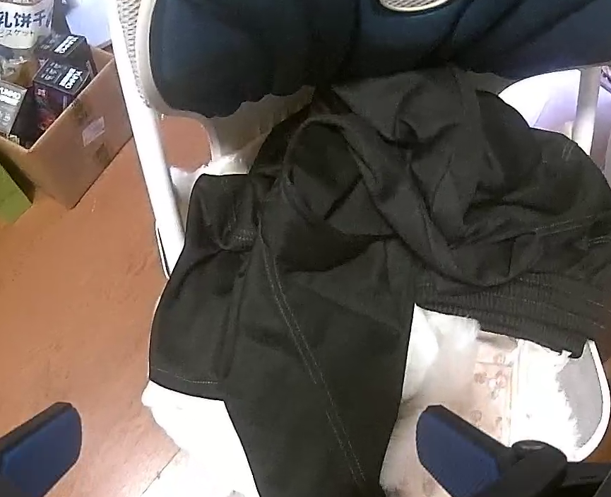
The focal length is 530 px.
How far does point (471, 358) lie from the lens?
414mm

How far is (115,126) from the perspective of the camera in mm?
960

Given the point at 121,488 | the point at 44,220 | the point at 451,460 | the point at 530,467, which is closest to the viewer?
the point at 530,467

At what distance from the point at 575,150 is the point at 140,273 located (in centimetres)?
72.3

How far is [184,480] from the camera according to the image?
76.7 centimetres

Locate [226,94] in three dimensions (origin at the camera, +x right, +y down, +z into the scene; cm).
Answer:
(-5.0, -10.1, 33.3)

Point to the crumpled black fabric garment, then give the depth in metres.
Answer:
(382, 264), 0.421 metres

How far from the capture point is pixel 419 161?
1.248ft

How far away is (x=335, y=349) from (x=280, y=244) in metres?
0.090

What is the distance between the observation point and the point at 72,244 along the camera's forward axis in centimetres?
93.4

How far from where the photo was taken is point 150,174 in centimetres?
39.4

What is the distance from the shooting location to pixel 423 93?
0.371 meters

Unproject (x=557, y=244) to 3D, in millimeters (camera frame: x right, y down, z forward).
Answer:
(215, -6, 415)

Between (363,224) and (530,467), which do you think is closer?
(530,467)

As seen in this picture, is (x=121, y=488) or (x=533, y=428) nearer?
(x=533, y=428)

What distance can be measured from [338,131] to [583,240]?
0.804 ft

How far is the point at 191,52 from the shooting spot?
0.881ft

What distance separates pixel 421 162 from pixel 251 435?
0.246 m
